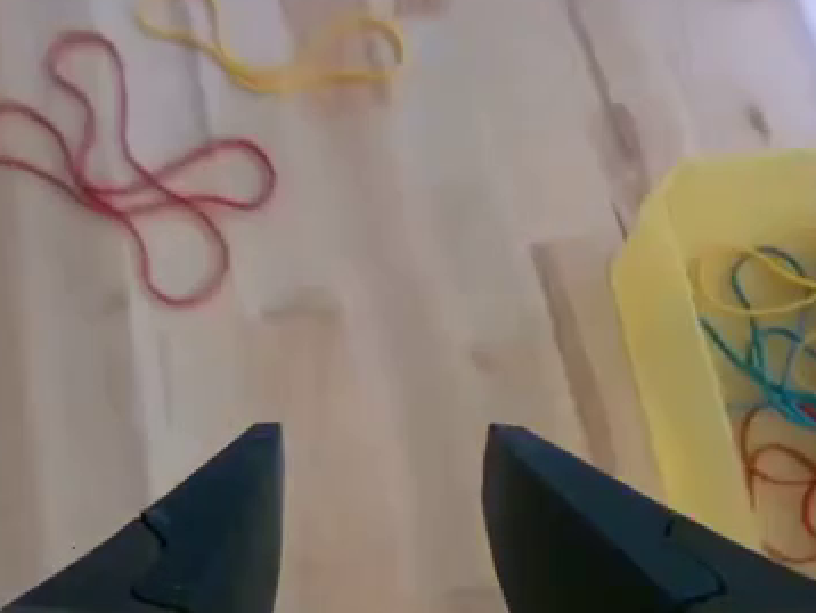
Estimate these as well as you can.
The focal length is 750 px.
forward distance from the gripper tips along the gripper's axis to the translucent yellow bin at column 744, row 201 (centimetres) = 20.3
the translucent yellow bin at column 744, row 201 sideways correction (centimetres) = 15.8 to the right
